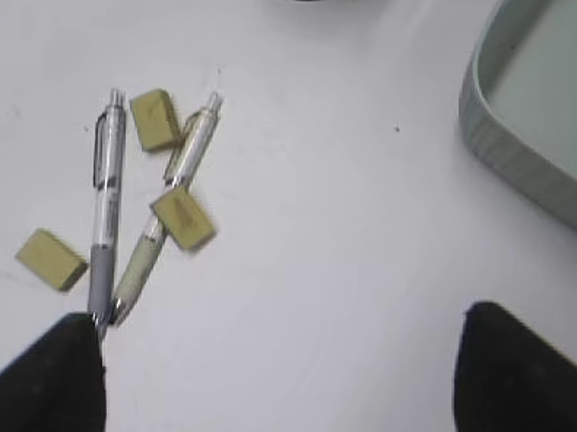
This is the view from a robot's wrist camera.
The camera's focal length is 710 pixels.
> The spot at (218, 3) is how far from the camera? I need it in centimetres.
Roughly 42.3 centimetres
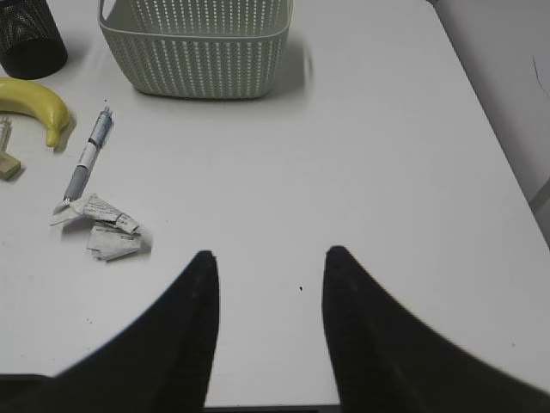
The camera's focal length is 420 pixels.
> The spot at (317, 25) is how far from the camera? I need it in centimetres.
Roughly 60.7 centimetres
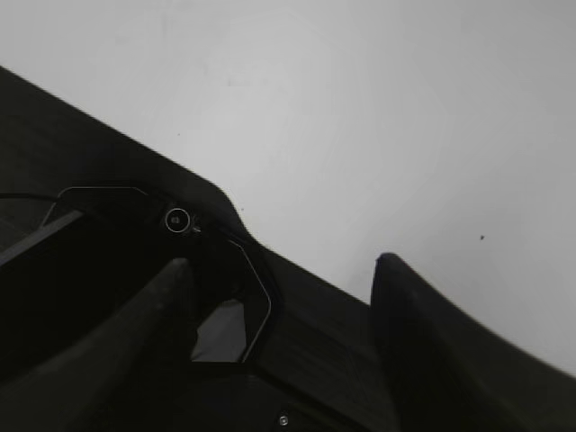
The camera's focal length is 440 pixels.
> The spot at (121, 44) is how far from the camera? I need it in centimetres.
Roughly 35.3 centimetres
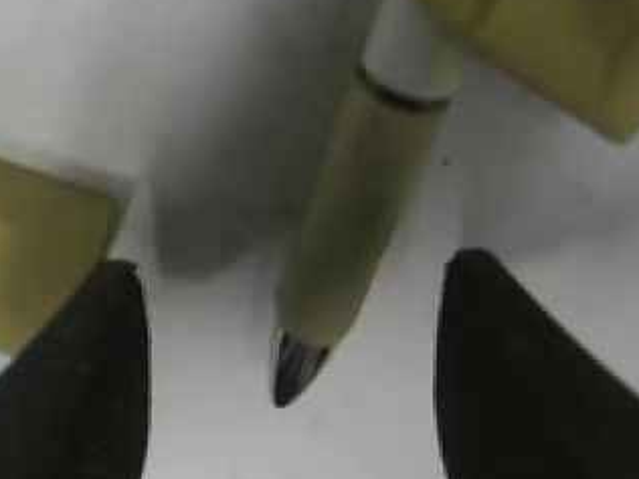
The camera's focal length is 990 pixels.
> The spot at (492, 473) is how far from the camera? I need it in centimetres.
Roughly 10.1 centimetres
